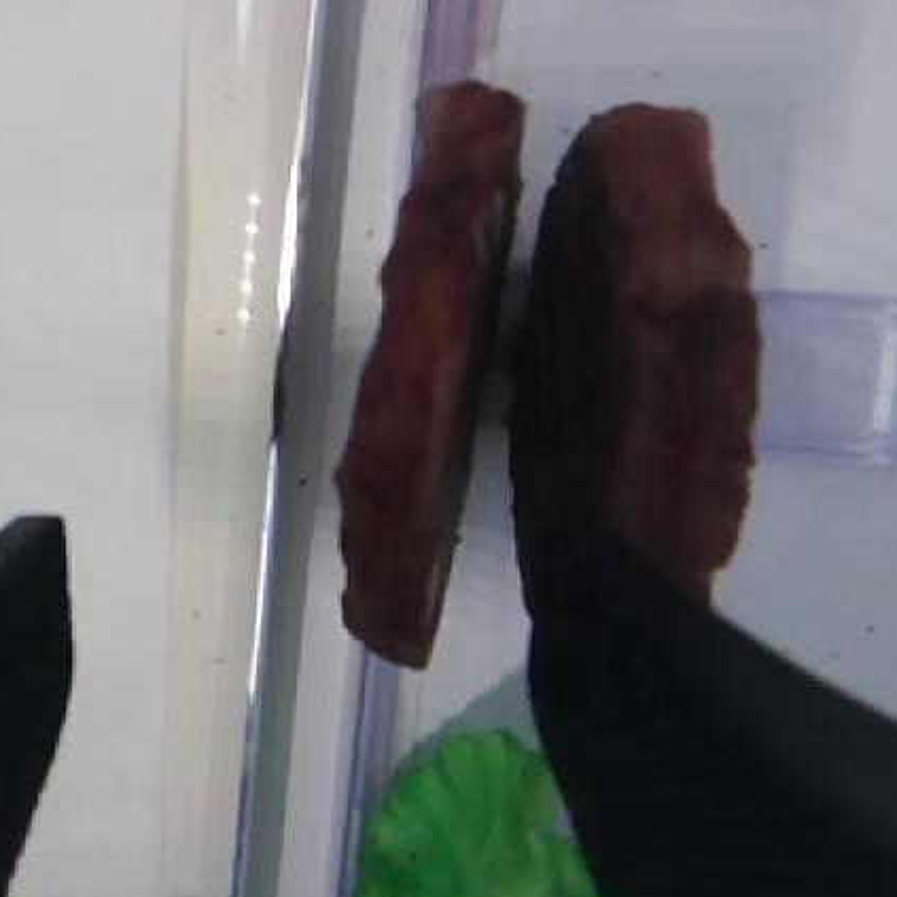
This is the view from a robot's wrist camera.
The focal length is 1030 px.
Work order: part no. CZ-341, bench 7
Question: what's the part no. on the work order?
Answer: CZ-341

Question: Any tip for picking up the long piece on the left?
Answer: Grip it gently across its narrow width near the middle, keeping clear of the piece right beside it.

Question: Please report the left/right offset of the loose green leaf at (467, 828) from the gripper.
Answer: 0.035 m right

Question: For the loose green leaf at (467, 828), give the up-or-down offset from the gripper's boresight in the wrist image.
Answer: 0.098 m down

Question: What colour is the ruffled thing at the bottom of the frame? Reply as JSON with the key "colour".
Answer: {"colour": "green"}

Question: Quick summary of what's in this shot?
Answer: Two long, reddish-brown pieces that look like meat lie side by side on a clear plastic surface, with a ruffled green leaf-like item below and black gripper fingers at the edges.

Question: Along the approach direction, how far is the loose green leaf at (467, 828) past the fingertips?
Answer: 0.060 m

